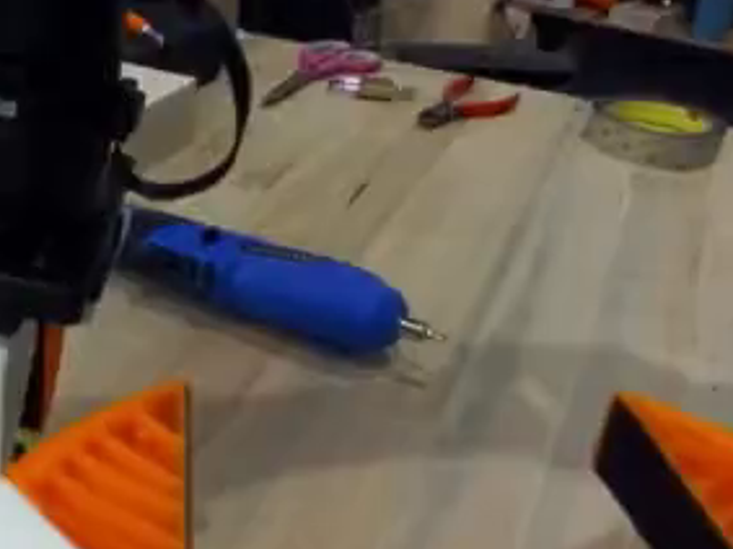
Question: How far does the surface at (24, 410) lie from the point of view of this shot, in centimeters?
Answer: About 33 cm.

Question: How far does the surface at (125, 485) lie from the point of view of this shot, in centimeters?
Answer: About 15 cm.

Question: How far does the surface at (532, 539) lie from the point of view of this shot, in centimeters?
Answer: About 42 cm.

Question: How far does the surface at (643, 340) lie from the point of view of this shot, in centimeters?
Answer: About 58 cm.

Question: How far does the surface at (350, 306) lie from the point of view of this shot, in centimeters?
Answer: About 50 cm.

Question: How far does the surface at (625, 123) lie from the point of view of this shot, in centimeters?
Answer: About 84 cm.

